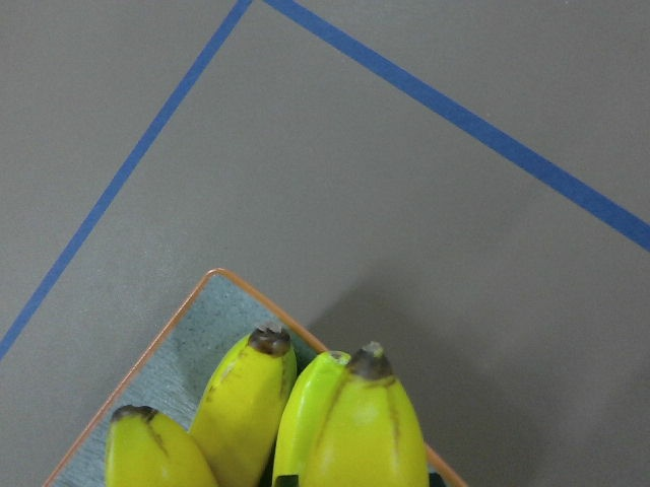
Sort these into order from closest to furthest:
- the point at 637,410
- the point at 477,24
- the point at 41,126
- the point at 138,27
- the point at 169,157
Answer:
the point at 637,410
the point at 477,24
the point at 169,157
the point at 138,27
the point at 41,126

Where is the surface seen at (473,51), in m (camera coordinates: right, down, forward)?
(0.080, -0.104, 0.252)

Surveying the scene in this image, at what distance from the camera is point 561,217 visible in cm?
22.8

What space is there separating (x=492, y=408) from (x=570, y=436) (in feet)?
0.12

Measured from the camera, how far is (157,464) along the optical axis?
16.4 centimetres

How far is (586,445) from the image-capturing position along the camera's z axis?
0.21 meters

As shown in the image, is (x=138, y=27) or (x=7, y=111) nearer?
(x=138, y=27)

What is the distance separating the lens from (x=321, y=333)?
0.860 ft

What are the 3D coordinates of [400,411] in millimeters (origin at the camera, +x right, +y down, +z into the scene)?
(22, 47, 135)

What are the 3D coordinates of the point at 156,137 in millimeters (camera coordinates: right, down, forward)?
(-113, -73, 318)

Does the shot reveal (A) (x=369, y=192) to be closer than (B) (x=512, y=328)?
No

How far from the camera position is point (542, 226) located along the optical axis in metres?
0.23

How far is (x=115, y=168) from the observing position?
1.074ft

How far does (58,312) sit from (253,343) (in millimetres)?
214

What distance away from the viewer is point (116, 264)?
0.32 m

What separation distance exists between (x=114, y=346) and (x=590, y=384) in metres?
0.28

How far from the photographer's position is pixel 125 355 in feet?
1.00

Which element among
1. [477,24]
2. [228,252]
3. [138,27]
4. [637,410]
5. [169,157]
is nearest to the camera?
[637,410]

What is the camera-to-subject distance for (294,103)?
285mm

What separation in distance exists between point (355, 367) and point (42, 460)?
290 millimetres

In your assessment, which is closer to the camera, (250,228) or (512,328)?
(512,328)

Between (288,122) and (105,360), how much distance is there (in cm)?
19.7

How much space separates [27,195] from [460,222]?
314mm
